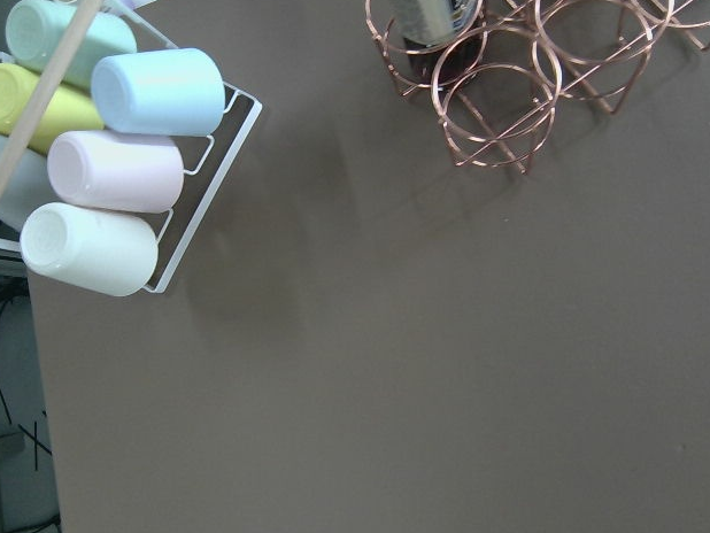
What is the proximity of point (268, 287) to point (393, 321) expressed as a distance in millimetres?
132

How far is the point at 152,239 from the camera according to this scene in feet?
1.28

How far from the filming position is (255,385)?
0.53 meters

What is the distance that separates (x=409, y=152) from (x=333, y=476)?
0.32 meters

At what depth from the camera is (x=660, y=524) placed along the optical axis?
42.6cm

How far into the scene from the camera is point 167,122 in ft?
1.21

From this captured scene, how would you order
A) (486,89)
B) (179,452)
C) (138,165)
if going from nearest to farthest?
(138,165) < (486,89) < (179,452)

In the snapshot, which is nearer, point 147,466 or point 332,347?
point 332,347

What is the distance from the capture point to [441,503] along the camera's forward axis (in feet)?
1.55

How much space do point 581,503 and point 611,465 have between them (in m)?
0.04

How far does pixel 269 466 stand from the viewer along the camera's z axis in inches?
20.46

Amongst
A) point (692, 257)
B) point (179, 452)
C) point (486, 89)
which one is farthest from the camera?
point (179, 452)

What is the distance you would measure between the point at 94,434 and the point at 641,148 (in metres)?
0.61

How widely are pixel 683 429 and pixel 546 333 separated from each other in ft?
0.42

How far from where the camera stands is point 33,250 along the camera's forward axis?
0.35 m

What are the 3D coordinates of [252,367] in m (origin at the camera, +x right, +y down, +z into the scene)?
(-0.103, 0.101, 0.534)

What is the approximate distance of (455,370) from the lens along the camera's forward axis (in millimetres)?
480

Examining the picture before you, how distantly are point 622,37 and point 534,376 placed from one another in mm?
303

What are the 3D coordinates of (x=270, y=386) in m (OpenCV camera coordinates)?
(-0.083, 0.119, 0.527)

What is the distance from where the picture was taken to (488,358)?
0.47 metres

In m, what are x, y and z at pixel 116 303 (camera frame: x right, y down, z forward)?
(-0.261, 0.041, 0.584)

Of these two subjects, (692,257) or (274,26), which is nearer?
(692,257)

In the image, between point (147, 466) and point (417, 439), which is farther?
point (147, 466)
